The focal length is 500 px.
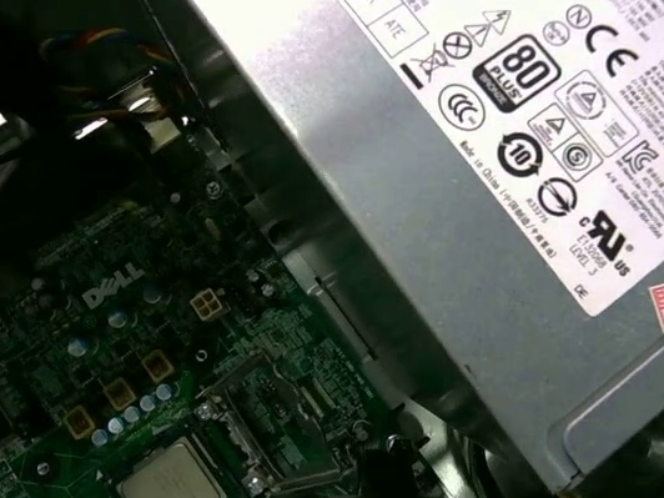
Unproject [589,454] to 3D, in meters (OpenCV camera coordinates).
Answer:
(0.036, 0.028, 0.065)

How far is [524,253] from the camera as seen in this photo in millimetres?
70

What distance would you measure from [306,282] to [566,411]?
15.9 cm

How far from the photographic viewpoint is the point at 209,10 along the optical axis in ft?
0.257

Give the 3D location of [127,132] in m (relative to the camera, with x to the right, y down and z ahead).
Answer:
(-0.076, -0.043, 0.189)

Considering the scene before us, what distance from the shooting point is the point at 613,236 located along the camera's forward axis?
71 mm

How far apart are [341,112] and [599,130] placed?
0.129 feet

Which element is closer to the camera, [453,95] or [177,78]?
[453,95]

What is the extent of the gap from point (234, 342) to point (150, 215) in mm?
66

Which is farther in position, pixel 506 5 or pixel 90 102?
pixel 90 102

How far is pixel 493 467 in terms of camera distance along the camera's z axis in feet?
0.660

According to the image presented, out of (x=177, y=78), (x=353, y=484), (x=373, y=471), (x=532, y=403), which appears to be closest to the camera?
(x=532, y=403)

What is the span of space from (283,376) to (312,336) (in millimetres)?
20

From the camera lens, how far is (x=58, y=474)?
196 mm

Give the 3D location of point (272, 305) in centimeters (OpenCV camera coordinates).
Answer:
(-2.5, 2.4, 21.1)

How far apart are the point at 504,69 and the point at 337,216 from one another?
0.034 meters

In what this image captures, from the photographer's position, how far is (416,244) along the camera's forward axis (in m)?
0.071

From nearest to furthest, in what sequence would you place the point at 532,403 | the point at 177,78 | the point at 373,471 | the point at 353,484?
the point at 532,403
the point at 373,471
the point at 177,78
the point at 353,484

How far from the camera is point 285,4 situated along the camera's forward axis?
0.256 ft

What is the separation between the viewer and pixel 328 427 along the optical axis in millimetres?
201

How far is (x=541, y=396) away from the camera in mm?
66

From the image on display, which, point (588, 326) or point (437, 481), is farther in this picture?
point (437, 481)

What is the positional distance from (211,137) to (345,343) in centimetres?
11.1
